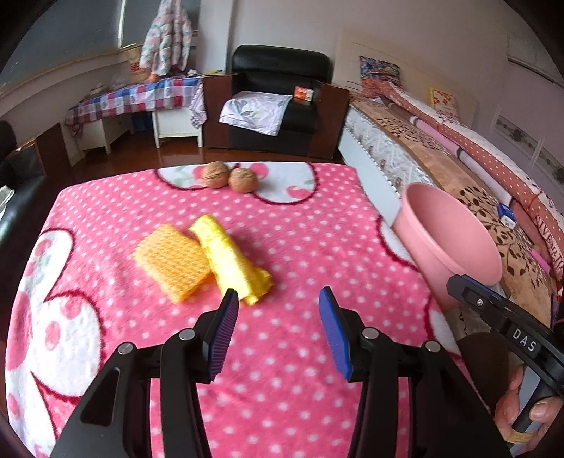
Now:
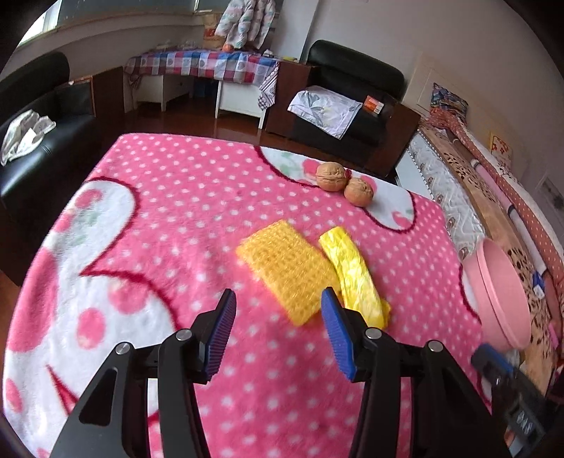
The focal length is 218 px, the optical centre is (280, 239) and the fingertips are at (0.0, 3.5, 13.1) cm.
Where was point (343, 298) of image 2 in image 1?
[215, 275]
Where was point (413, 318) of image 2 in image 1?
[309, 282]
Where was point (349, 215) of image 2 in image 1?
[236, 202]
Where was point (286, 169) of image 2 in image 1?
[179, 181]
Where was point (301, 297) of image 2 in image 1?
[178, 281]
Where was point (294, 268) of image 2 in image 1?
[172, 259]
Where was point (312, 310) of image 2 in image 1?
[186, 289]
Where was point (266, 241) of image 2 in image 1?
[151, 243]
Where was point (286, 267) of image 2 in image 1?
[166, 260]
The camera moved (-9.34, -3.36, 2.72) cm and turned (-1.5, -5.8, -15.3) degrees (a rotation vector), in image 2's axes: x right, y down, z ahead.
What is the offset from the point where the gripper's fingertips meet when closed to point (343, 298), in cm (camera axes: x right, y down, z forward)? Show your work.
Same point in image 1: (215, 275)
Lens distortion: small
Corrected for the turn = (215, 275) rotated by (1.5, 5.8, 15.3) degrees = (232, 253)
Parallax in x = 232 - 343 = -111 px
Pixels from centre = 232 - 280 = -48 px
Depth = (focal length * move right - pixels from centre * move ahead) / parallax = (218 * (-9.34) - (-48) * 2.72) / (-111) = (-2036.12 - (-130.56)) / (-111) = -1905.56 / (-111) = 17.2 cm
Right of the camera: about 5.3 cm
Down from the camera: about 4.9 cm
From the fingertips = (right, down, depth) - fingertips = (5.3, 4.9, 17.2) - (0.0, 3.5, 13.1) = (5.3, 1.4, 4.1) cm
Is that point where the fingertips would close? no
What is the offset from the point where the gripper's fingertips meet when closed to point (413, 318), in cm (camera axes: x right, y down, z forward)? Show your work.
Same point in image 1: (309, 282)
Lens distortion: too large to triangulate
Depth by eye: about 17.4 cm
Right of the camera: about 13.1 cm
Down from the camera: about 7.8 cm
From the fingertips = (right, down, depth) - fingertips = (13.1, 7.8, 17.4) - (0.0, 3.5, 13.1) = (13.1, 4.3, 4.3) cm
Is that point where the fingertips would close? no
